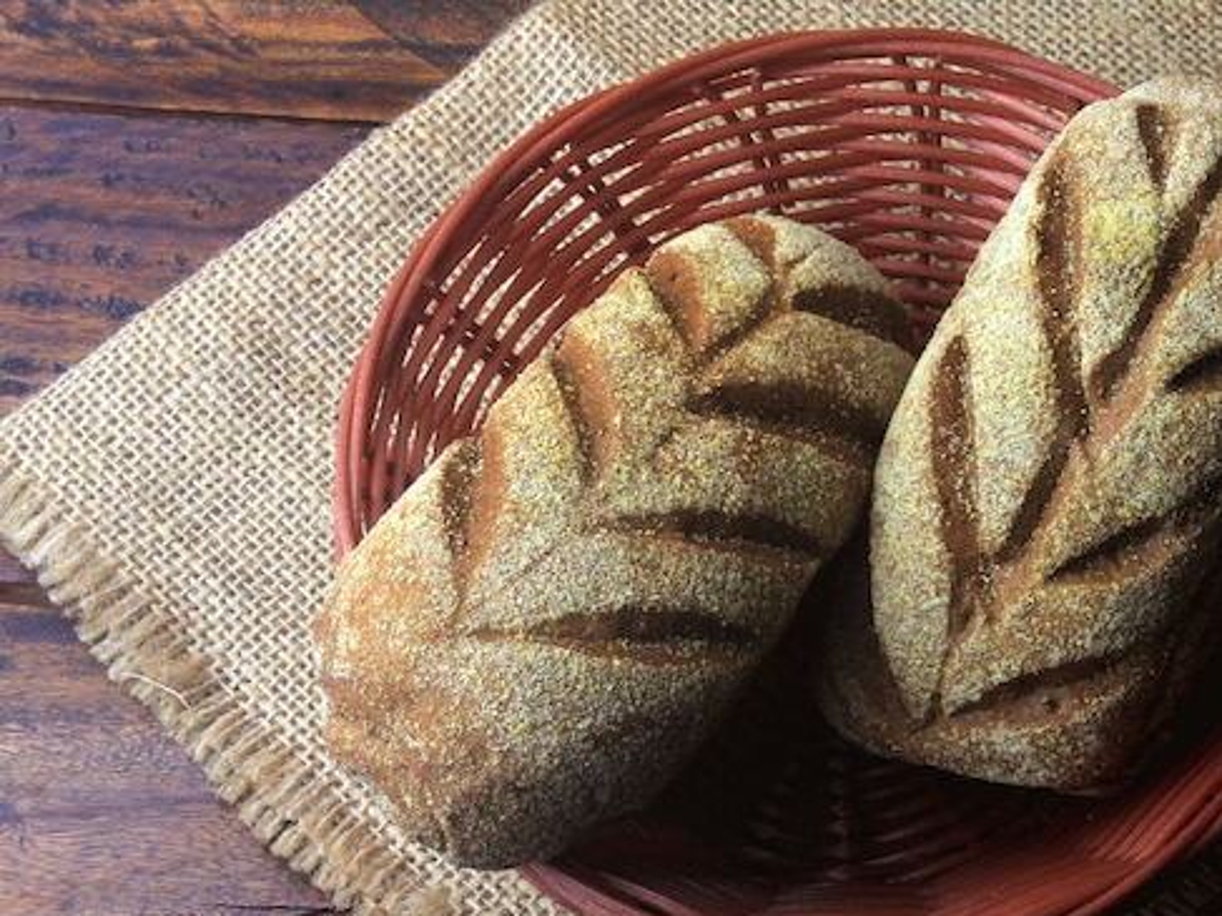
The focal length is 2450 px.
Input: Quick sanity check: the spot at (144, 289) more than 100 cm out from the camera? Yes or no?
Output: no
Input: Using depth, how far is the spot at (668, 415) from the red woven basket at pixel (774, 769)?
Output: 12.0 cm
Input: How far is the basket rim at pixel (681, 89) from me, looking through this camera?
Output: 61.6 cm
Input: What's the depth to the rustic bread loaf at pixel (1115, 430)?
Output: 54.4 cm
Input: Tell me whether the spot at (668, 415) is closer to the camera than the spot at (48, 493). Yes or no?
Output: yes
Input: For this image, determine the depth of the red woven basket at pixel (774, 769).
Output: 62.7 cm
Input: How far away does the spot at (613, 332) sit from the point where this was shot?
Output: 56.1 cm
